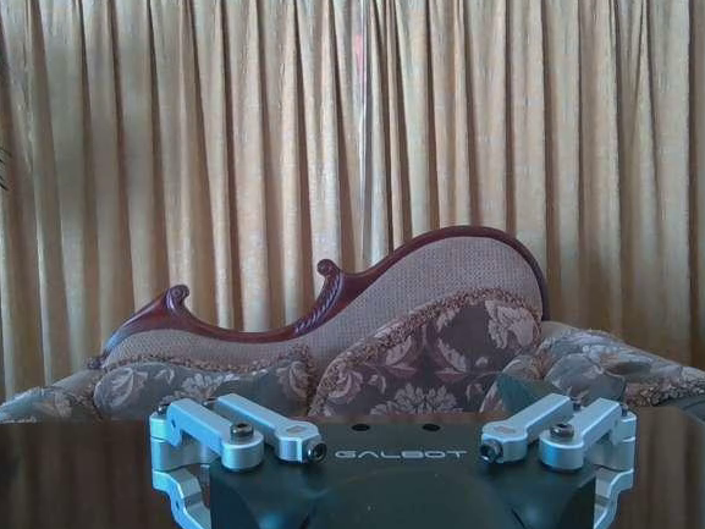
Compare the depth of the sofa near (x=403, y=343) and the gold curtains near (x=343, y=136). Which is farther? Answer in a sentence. Ranking the sofa near (x=403, y=343) and the gold curtains near (x=343, y=136) by depth, the farther comes out as the gold curtains.
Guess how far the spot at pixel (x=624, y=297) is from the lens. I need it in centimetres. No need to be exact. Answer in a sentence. The scene depth at the spot at pixel (x=624, y=297) is 229 centimeters.
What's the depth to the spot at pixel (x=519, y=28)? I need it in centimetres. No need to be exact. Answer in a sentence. In this image, the depth of the spot at pixel (x=519, y=28) is roughly 230 centimeters.
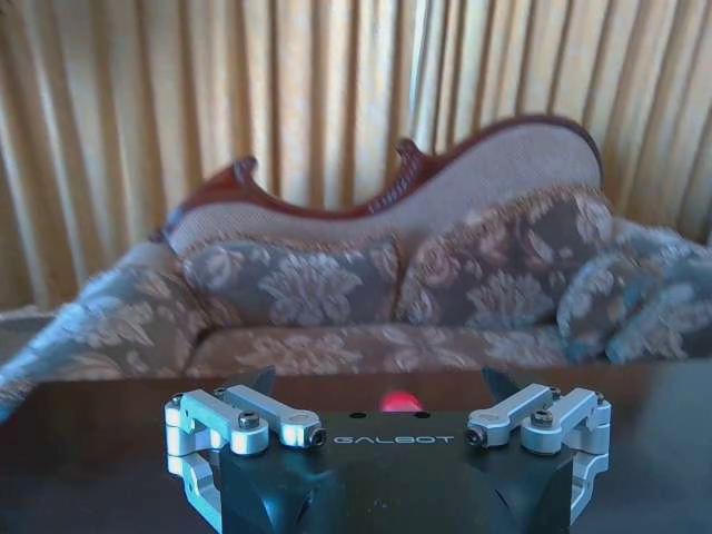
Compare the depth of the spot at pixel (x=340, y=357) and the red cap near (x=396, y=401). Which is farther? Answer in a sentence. Ranking the spot at pixel (x=340, y=357) and the red cap near (x=396, y=401) by depth, the farther comes out as the spot at pixel (x=340, y=357).
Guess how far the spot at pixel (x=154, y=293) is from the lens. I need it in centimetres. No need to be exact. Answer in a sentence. The scene depth at the spot at pixel (x=154, y=293) is 121 centimeters.
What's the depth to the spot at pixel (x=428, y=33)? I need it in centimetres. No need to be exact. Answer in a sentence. In this image, the depth of the spot at pixel (x=428, y=33) is roughly 193 centimeters.
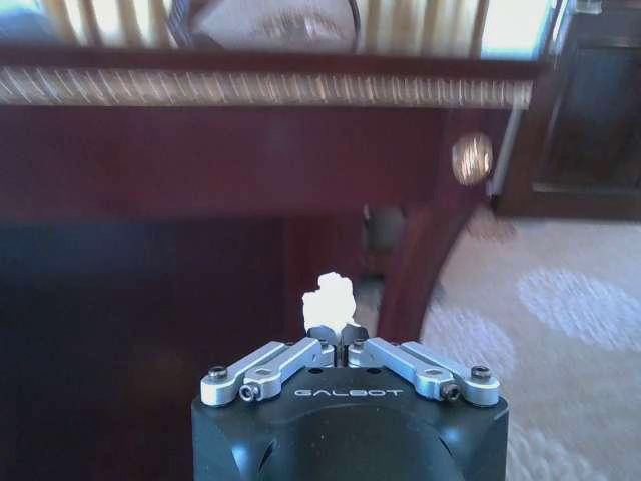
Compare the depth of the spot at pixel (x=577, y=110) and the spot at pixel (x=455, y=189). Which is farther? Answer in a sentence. Ranking the spot at pixel (x=577, y=110) and the spot at pixel (x=455, y=189) by depth, the farther comes out as the spot at pixel (x=577, y=110).
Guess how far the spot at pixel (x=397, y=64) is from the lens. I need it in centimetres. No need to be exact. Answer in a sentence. The scene depth at the spot at pixel (x=397, y=64) is 36 centimeters.
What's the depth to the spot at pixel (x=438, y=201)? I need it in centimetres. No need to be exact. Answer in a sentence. In this image, the depth of the spot at pixel (x=438, y=201) is roughly 45 centimeters.
